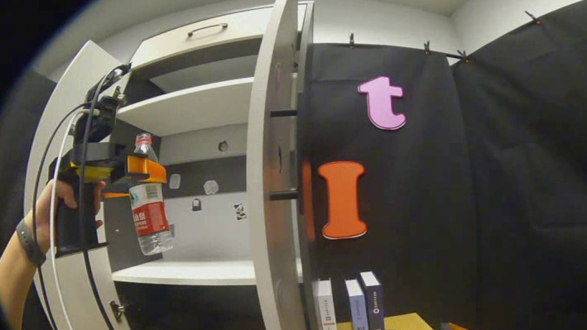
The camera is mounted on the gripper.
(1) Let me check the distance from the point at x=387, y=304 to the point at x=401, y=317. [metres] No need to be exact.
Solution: About 0.09 m apart.
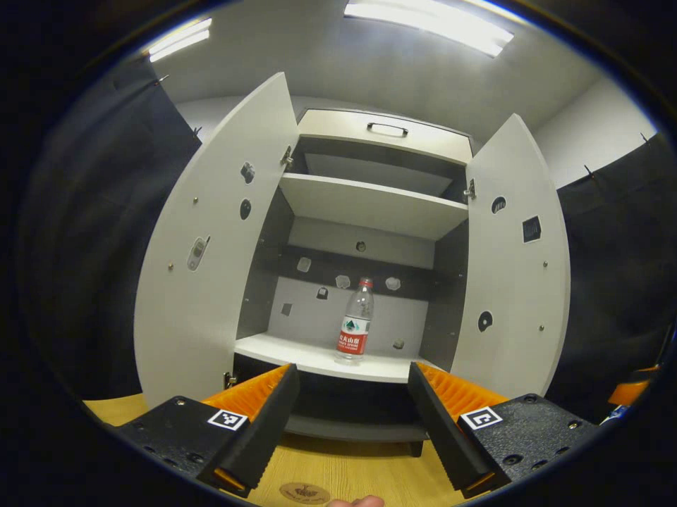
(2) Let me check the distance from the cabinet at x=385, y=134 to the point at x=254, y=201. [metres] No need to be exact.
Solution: About 0.40 m apart.
